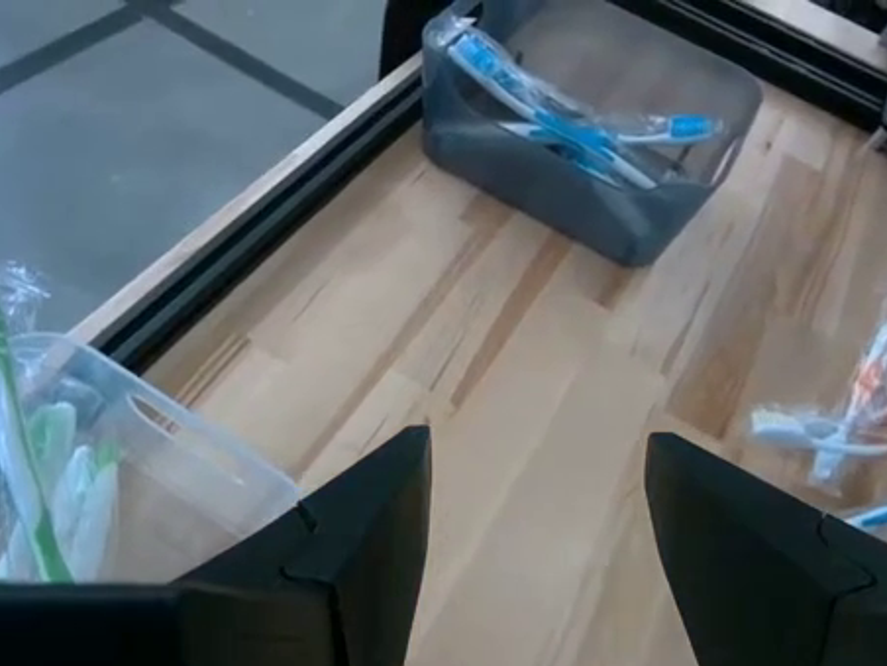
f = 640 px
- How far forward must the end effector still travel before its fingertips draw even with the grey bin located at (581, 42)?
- The grey bin located at (581, 42): 42.9 cm.
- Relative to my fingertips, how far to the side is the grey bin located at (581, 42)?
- Probably 5.9 cm right.
